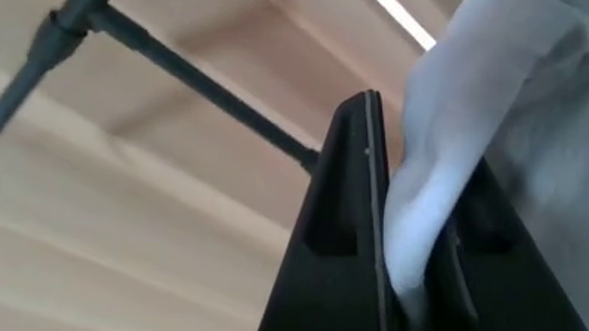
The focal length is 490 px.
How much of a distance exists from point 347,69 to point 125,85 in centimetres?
31.0

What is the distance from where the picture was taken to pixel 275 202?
0.829 metres

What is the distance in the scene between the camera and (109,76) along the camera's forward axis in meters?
0.663

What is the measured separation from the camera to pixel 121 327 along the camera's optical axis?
102.6 cm

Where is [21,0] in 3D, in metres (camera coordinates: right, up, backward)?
(-0.309, 0.190, -0.580)

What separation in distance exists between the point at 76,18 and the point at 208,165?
0.363m

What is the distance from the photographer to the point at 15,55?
0.616m

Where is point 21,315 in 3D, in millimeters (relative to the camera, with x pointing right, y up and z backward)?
(-486, -268, -958)

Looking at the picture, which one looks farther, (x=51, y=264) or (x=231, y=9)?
(x=51, y=264)

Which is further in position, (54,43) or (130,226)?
(130,226)

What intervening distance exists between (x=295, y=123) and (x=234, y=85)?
10.8 centimetres

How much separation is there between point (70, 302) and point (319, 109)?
59.6 cm

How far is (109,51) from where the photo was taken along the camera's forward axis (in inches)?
25.58

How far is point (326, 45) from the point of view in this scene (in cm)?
69.7

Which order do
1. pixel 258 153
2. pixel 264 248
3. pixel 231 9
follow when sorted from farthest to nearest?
1. pixel 264 248
2. pixel 258 153
3. pixel 231 9

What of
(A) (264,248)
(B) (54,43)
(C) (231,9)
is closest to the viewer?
(B) (54,43)

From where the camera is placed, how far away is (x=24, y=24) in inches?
23.51

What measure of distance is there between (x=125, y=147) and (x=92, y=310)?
41.9 cm

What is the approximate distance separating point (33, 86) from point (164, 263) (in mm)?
492

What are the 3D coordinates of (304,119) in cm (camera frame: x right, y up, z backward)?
(1.5, 6.9, -71.6)

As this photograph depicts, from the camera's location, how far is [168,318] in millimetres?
1020

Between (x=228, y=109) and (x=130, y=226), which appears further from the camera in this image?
(x=130, y=226)

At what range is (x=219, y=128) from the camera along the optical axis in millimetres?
746
